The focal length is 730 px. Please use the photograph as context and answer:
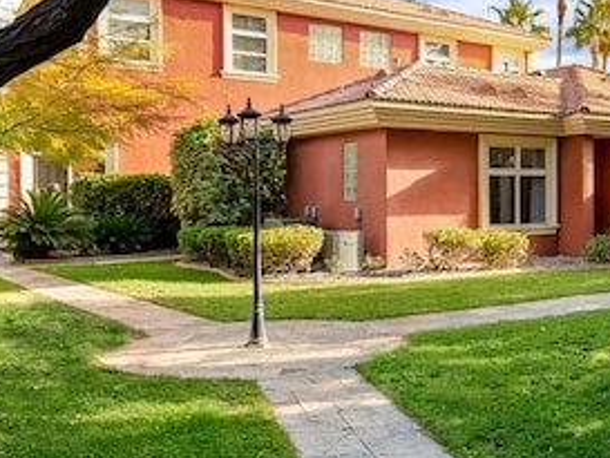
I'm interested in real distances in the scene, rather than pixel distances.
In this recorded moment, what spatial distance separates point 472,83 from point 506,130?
2.02 metres

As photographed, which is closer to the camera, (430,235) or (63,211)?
(430,235)

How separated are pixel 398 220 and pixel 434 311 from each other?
15.8 feet

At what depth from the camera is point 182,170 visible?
18400 millimetres

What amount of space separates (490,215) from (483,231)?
798mm

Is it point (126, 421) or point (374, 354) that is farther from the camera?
point (374, 354)

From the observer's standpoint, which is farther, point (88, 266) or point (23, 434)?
point (88, 266)

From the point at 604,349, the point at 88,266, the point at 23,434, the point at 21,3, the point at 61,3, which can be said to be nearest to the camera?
the point at 61,3

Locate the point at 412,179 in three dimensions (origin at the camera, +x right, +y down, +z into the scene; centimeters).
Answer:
(214, -97, 1433)

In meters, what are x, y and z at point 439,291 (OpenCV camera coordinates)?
(2.10, 0.97, 11.25)

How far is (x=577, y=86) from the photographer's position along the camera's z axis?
1737 cm

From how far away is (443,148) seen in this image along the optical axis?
14562 mm

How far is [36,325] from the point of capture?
9892 millimetres

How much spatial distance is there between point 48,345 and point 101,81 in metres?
9.76

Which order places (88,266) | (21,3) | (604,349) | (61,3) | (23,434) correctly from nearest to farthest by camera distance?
(61,3), (23,434), (604,349), (21,3), (88,266)

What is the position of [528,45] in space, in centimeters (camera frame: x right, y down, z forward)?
(788, -651, 2473)

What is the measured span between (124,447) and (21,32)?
315cm

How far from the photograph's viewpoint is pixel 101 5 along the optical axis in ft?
9.26

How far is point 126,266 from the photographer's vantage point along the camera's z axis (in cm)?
1650

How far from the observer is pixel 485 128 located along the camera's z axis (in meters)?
14.5

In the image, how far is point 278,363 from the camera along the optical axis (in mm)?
7477

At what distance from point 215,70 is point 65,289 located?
9658 mm

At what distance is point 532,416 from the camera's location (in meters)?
5.10
